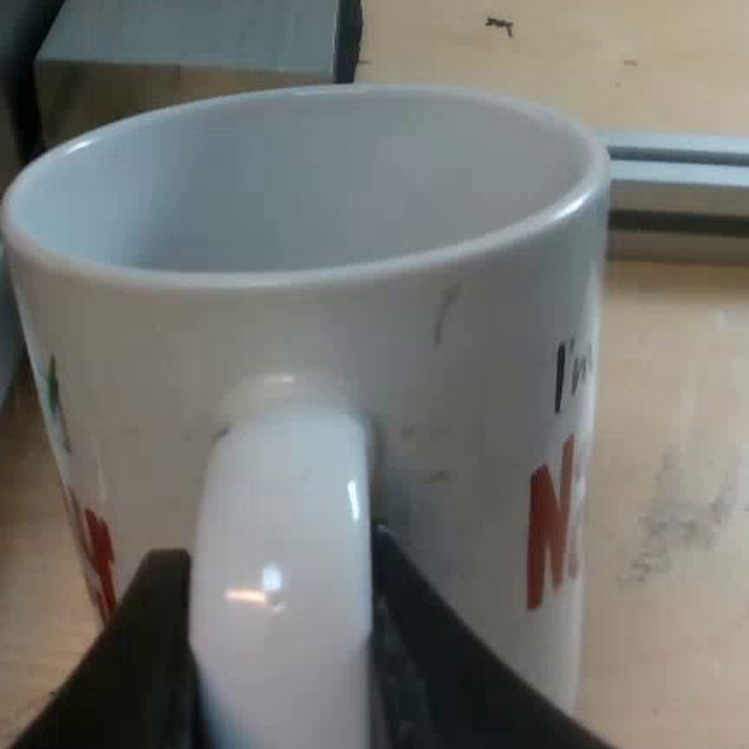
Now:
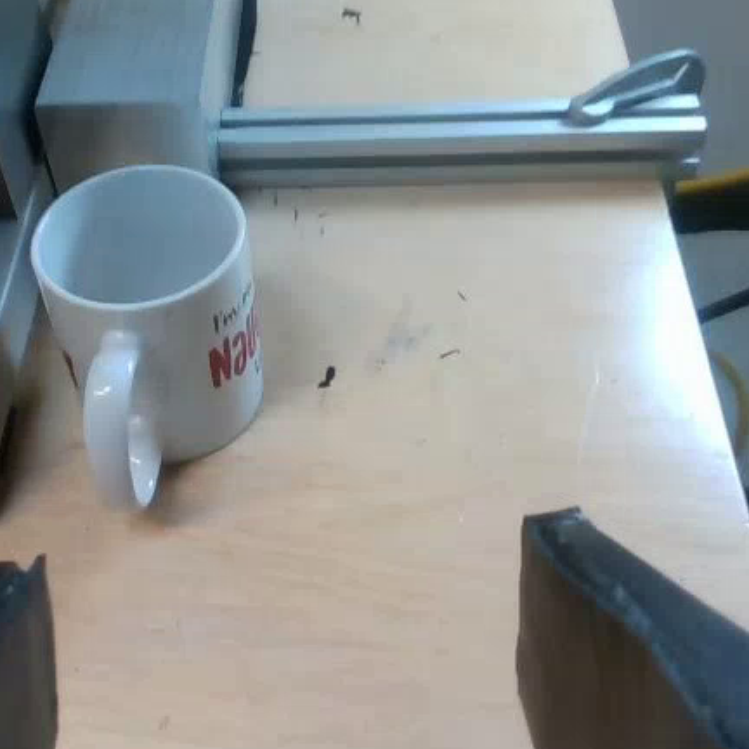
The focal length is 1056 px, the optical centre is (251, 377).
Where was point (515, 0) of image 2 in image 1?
[735, 25]
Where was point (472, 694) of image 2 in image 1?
out of view
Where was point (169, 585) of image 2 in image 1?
out of view
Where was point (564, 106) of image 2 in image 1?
out of view
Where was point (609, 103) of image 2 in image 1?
out of view
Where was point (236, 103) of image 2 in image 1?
hidden
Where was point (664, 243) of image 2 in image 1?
out of view
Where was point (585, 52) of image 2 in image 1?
out of view
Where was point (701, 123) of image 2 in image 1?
out of view
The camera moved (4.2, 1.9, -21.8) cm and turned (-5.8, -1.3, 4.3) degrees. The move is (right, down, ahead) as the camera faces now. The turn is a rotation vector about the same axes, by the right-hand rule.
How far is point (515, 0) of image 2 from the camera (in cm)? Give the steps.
Match in image 1: (735, 25)
Lens distortion: small
Without the rotation = (735, 25) rotated by (5.8, 1.3, -4.3) degrees = (752, -142)
Disparity in x = 752 - 515 = 237 px
Pixels from centre = 752 - 251 = 501 px
Depth = (focal length × move right - pixels from centre × move ahead) / disparity = (1056 × 4.2 - 501 × (-21.8)) / 237 = (4435.2 - (-10921.8)) / 237 = 15357 / 237 = 64.8 cm
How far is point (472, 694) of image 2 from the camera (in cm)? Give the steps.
Match in image 1: out of view, so can't triangulate
Estimated depth ≈ 36.6 cm
